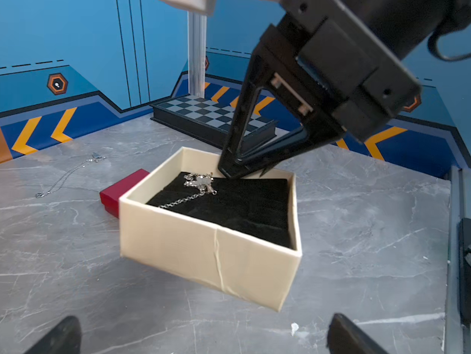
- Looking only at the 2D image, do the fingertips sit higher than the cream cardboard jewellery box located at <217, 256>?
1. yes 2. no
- 2.
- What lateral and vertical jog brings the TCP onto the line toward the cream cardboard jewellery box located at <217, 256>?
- Right: 5 mm; up: 12 mm.
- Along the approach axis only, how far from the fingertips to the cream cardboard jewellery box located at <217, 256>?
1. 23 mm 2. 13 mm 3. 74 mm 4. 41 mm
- 1.
